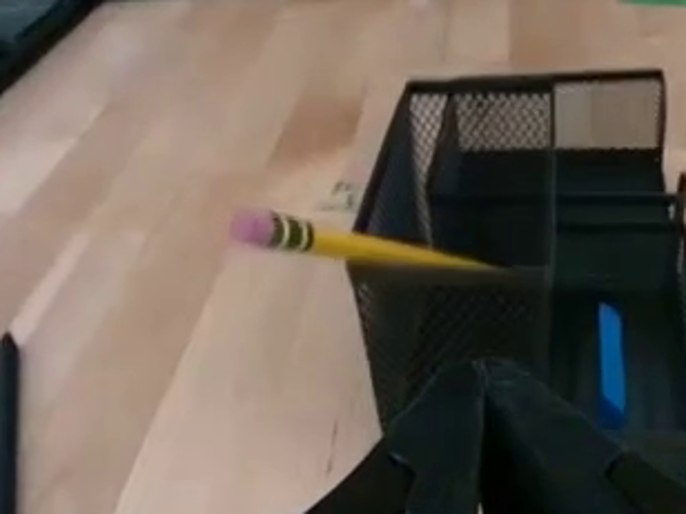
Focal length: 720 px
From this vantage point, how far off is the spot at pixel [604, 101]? 13.9 inches
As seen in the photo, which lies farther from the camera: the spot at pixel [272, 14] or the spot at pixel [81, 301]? the spot at pixel [272, 14]
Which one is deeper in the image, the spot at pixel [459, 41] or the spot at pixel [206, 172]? the spot at pixel [459, 41]
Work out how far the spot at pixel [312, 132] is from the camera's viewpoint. 18.1 inches
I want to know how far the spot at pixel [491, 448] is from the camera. 3.3 inches
